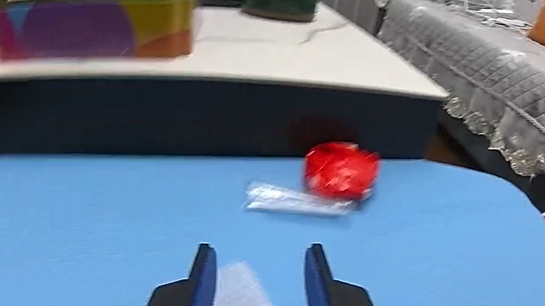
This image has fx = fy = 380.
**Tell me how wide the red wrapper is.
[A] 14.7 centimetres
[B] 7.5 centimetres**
B

